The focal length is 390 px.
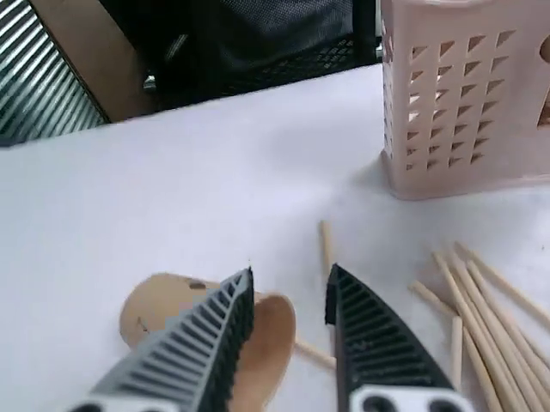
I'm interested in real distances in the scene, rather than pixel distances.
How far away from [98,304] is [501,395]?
25.2cm

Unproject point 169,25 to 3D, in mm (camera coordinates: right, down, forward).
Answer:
(-168, -304, 677)

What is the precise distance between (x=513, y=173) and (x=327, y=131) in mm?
153

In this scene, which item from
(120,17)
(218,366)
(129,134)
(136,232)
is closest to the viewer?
(218,366)

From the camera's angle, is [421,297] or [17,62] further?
[17,62]

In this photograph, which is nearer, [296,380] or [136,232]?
[296,380]

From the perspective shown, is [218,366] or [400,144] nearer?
[218,366]

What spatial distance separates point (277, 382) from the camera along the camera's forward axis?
21.4 centimetres

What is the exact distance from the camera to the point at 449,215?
26.2 centimetres

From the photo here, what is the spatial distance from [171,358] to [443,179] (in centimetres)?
24.0

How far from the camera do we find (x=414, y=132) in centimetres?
25.5

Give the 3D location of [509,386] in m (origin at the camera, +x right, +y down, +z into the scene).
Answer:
(0.119, 0.091, 0.191)

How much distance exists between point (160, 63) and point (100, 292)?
21.87 inches

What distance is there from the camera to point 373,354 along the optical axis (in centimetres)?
9.2

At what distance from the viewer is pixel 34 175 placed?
41.8cm

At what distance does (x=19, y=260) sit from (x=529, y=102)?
0.395 meters

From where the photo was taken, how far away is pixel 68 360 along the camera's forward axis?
255 millimetres

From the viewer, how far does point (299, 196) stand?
1.022 feet

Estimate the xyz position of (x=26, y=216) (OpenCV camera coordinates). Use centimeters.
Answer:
(-22.8, 1.5, 37.1)

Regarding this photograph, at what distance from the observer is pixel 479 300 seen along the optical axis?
22.3 cm

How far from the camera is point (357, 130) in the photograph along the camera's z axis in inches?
13.96

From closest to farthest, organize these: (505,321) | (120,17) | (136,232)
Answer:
(505,321) < (136,232) < (120,17)

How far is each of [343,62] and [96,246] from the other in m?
0.538
